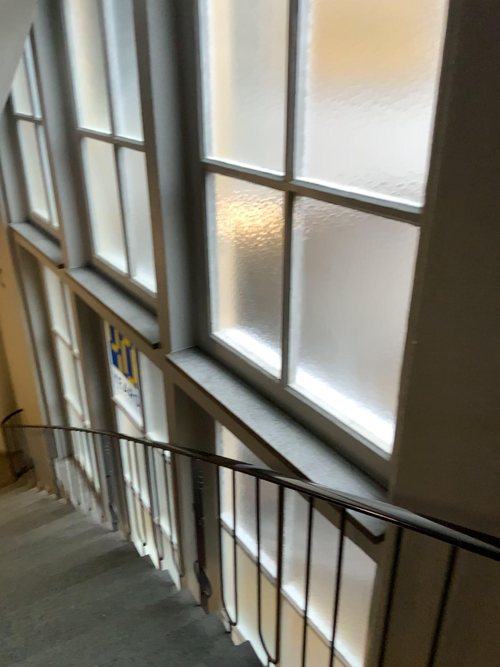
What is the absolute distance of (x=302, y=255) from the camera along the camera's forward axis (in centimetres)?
215

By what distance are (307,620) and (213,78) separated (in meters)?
2.18

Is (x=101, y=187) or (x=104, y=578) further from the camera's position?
(x=101, y=187)

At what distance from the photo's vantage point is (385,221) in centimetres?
172

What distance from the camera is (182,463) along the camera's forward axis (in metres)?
3.34

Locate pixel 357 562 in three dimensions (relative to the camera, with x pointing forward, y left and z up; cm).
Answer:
(218, -43, -93)

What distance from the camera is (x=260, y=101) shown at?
97.4 inches

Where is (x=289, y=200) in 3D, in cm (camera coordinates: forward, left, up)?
(210, -15, 48)

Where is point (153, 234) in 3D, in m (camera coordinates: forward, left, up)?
(2.78, 0.48, 0.46)

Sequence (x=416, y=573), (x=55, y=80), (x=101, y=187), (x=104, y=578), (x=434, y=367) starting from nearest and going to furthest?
(x=434, y=367)
(x=416, y=573)
(x=104, y=578)
(x=55, y=80)
(x=101, y=187)

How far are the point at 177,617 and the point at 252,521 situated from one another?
67 centimetres

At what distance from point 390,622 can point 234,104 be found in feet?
7.13

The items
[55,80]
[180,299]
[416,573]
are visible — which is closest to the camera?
[416,573]

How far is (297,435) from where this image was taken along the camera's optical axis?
2285mm

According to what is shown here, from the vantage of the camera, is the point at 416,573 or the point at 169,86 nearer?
the point at 416,573

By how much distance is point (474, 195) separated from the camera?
3.82 ft

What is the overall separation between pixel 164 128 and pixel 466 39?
1.66 meters

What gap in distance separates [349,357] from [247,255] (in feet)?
3.19

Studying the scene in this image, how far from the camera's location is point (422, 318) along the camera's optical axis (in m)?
1.38

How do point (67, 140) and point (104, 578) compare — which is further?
point (67, 140)

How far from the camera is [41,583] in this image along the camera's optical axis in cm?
348

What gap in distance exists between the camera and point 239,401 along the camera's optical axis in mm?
2525

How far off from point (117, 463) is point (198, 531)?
3.41ft
